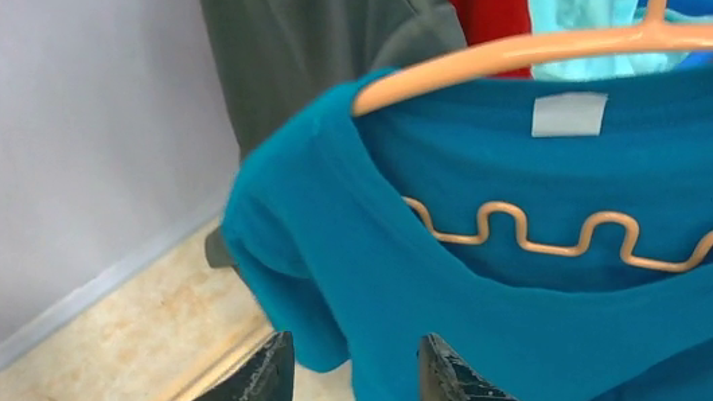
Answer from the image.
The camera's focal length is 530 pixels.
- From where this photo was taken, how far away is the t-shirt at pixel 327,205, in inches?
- Somewhere near 9.8 inches.
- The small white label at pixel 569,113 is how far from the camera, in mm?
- Looks like 193 millimeters.
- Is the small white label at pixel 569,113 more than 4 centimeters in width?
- No
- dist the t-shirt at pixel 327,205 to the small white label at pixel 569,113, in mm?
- Best guess: 111 millimeters.
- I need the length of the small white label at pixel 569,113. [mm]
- 25 millimeters or so.
